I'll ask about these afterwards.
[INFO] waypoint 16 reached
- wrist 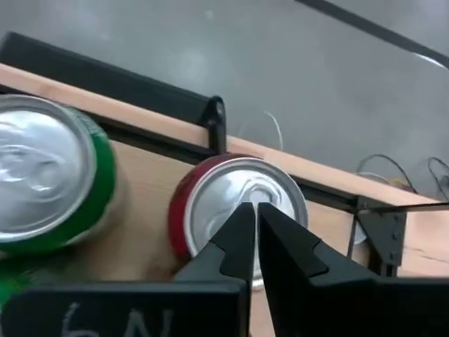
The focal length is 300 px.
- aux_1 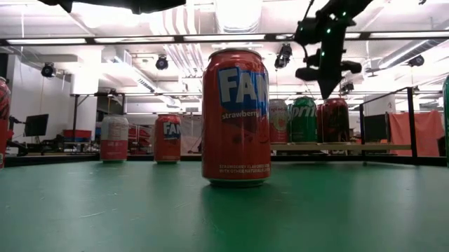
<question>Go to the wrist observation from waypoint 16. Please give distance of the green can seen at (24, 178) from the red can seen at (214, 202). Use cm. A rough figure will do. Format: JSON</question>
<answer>{"estimate_cm": 7}</answer>
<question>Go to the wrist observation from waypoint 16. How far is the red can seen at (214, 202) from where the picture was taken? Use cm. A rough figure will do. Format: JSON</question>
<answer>{"estimate_cm": 12}</answer>
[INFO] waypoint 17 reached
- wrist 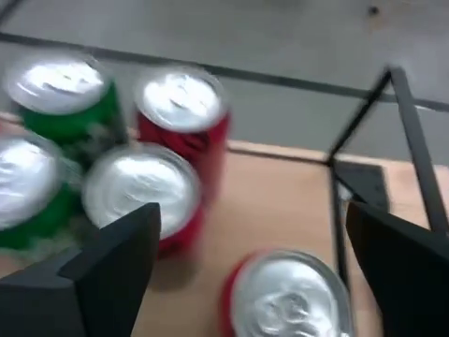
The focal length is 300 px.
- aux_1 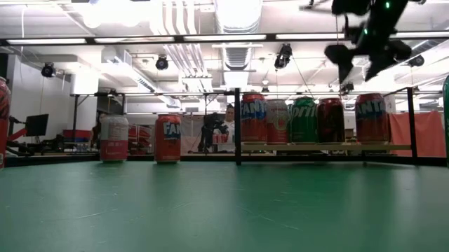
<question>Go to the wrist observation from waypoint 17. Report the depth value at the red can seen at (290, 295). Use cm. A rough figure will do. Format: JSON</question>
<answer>{"estimate_cm": 14}</answer>
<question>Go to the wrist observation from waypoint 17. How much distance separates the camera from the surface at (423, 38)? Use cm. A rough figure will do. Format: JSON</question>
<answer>{"estimate_cm": 197}</answer>
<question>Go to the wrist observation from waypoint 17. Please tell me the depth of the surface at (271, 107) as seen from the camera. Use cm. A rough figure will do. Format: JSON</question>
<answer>{"estimate_cm": 154}</answer>
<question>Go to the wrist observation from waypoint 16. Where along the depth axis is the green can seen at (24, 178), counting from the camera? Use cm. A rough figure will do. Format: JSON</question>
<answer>{"estimate_cm": 11}</answer>
